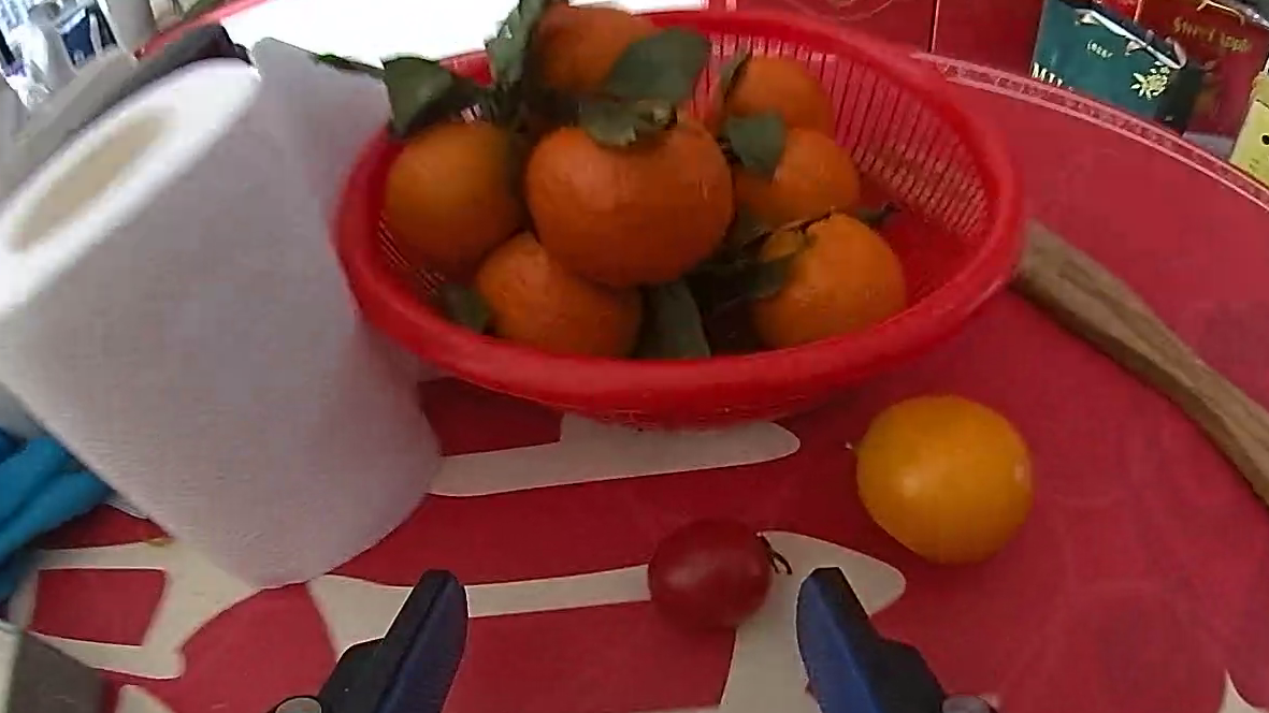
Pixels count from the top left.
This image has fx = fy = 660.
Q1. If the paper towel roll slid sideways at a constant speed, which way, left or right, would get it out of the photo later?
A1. right

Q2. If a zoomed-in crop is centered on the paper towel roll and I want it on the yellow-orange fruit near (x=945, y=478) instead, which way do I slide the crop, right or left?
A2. right

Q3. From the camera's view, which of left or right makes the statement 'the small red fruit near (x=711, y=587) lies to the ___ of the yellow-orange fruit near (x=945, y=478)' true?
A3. left

